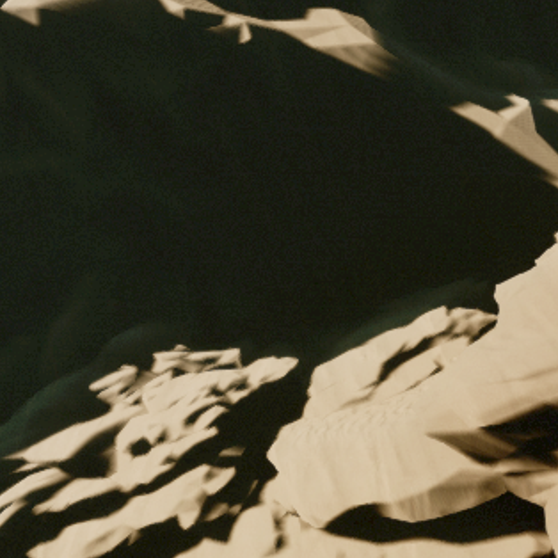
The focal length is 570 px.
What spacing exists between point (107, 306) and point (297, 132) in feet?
26.6

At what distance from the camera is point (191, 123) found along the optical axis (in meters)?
19.0

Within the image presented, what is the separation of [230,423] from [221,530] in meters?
2.87

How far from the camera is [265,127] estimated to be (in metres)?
19.0

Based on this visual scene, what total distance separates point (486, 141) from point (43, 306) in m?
15.3

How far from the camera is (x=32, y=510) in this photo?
1262 cm

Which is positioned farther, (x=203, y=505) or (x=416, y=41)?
(x=416, y=41)

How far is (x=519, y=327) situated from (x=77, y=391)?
1161 cm

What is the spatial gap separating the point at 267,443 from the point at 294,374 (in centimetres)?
225

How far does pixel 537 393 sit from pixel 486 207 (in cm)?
885

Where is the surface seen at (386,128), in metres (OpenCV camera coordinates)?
(3.39, -4.54, 17.60)

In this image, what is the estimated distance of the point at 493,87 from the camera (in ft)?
58.7

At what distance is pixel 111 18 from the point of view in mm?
17723

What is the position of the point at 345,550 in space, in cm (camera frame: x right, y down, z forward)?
(126, 507, 1012)

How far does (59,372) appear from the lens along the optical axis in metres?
17.7

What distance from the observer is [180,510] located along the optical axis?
11656mm

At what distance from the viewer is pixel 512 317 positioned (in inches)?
411

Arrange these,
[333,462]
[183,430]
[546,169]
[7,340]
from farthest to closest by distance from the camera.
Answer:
[7,340] > [546,169] > [183,430] > [333,462]

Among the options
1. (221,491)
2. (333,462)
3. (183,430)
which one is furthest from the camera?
(183,430)

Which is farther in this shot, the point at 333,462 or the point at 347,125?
the point at 347,125

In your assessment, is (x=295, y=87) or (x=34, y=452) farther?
(x=295, y=87)

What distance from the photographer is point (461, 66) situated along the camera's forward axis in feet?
63.5

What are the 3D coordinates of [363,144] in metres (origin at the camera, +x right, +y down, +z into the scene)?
(2.71, -4.08, 17.80)
